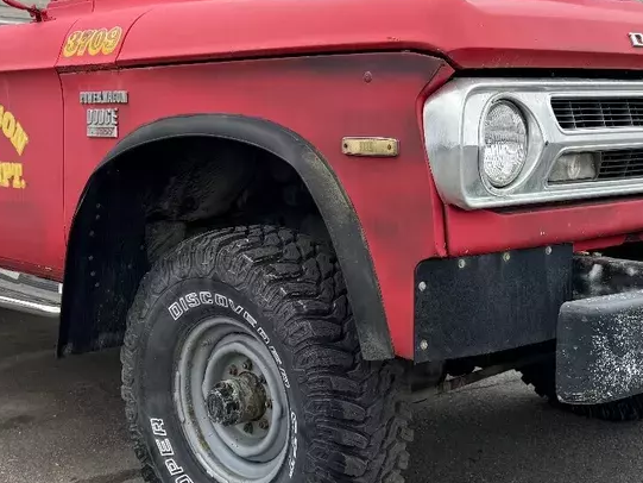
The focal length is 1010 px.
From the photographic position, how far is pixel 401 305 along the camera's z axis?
2.35 m

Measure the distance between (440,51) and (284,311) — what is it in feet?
2.52

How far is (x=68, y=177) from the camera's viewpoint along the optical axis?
11.0 ft

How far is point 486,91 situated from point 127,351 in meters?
1.41

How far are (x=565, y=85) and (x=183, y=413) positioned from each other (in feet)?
4.69

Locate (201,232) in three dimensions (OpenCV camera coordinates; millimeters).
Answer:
(-390, -30, 3268)

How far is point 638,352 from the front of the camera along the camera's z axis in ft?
7.45

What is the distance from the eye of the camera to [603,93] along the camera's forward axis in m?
2.55

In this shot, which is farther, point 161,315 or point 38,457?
point 38,457

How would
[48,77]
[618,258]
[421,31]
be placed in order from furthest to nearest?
[48,77]
[618,258]
[421,31]

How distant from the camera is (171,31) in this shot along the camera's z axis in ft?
9.54

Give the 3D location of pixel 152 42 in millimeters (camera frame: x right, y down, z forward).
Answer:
(-502, -591, 2958)

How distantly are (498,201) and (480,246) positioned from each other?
0.12 metres

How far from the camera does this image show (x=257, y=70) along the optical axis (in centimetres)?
264

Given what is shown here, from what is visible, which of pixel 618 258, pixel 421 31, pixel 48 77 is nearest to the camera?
pixel 421 31

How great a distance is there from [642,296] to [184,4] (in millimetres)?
1575

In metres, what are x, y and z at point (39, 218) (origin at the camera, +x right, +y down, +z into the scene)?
(-0.99, -0.08, 3.52)

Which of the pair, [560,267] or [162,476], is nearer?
[560,267]

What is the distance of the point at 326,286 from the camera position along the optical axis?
2631 millimetres

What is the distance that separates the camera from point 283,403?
8.99ft

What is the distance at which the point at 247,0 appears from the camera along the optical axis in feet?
9.06

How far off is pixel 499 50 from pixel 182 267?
1112 millimetres
